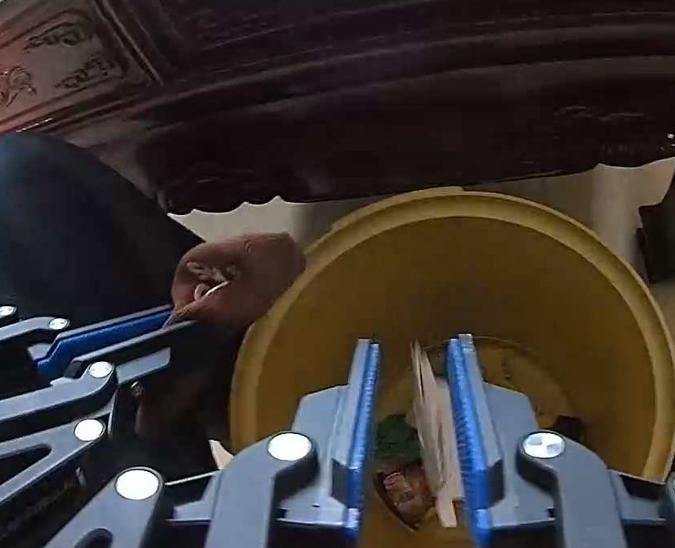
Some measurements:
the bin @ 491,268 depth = 392mm.
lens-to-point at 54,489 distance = 80mm.
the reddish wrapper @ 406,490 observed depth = 491mm.
